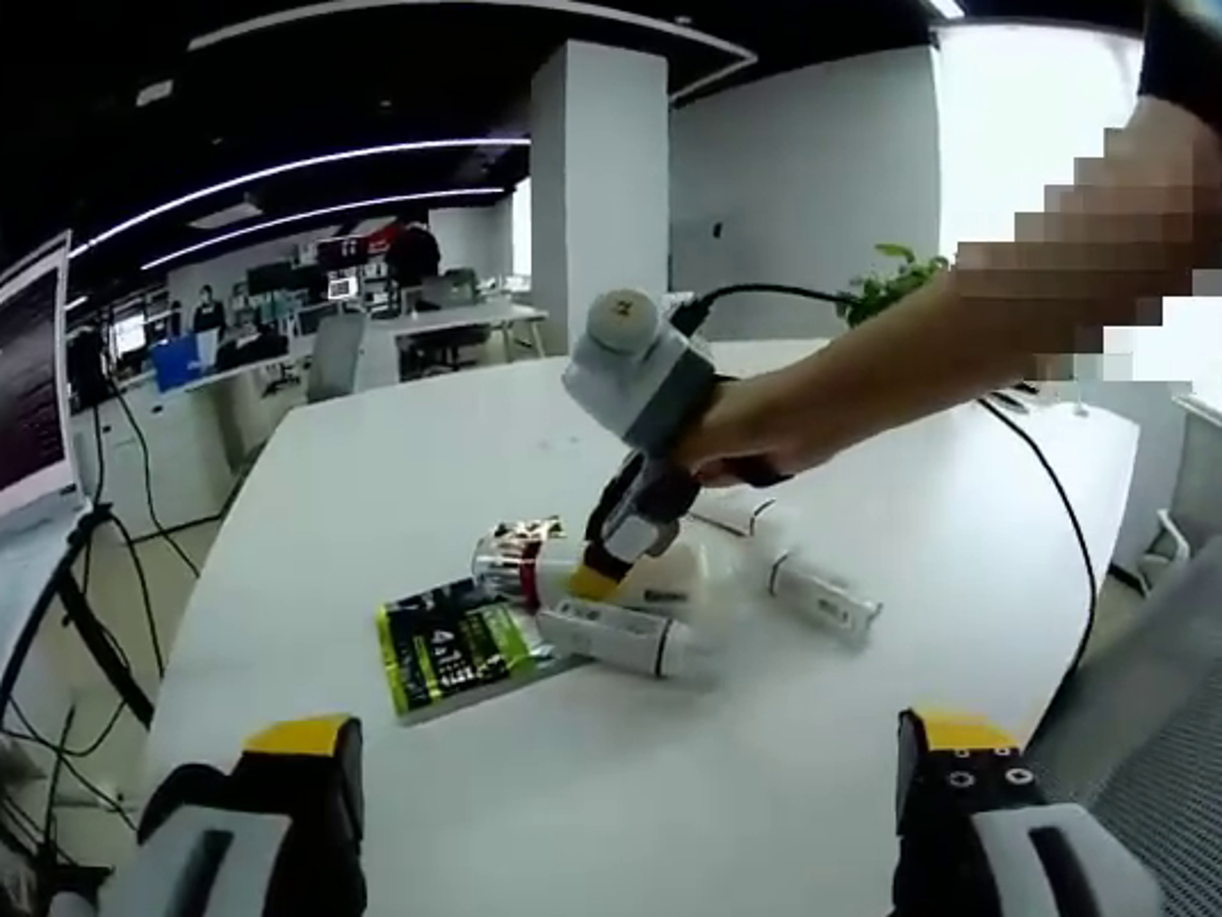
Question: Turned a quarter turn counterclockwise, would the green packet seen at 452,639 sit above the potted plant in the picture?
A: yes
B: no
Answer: B

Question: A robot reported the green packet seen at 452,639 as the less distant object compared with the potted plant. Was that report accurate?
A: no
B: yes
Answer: B

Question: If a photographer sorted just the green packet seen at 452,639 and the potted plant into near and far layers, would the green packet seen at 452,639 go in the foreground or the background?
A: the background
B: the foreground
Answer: B

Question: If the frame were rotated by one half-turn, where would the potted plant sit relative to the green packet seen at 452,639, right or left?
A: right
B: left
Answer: B

